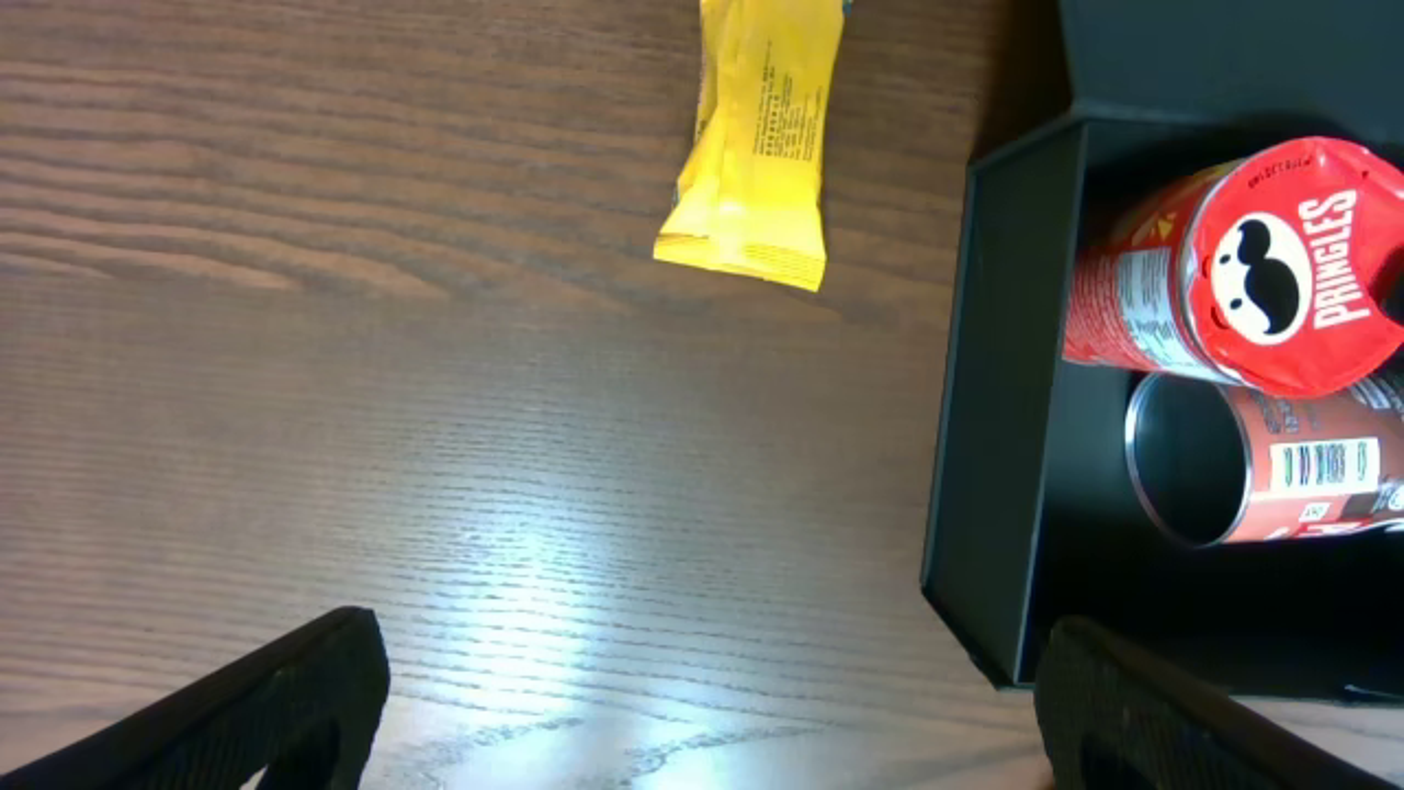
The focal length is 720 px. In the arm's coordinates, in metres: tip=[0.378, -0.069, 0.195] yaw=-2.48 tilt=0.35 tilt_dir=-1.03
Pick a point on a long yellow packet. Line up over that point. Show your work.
Long yellow packet: at (742, 229)
Where the gripper would land: (683, 424)
Gap right in the image ≈ 0.022 m
Gap up in the image ≈ 0.077 m
Image right, in the arm's axes = (cos(yaw), sin(yaw)) = (cos(-2.48), sin(-2.48)) = (-0.789, -0.614)
Image up, in the arm's axes = (-sin(yaw), cos(yaw)) = (0.614, -0.789)
Move = gap right × image right + gap up × image up = 0.022 × (-0.789, -0.614) + 0.077 × (0.614, -0.789) = (0.030, -0.074) m
Target = tip + move = (0.378, -0.069) + (0.030, -0.074) = (0.408, -0.143) m
Distance to move = √(0.030² + (-0.074)²) = 0.080 m
Lined up to begin with (within 0.02 m)? 0.080 ≥ 0.02, so no
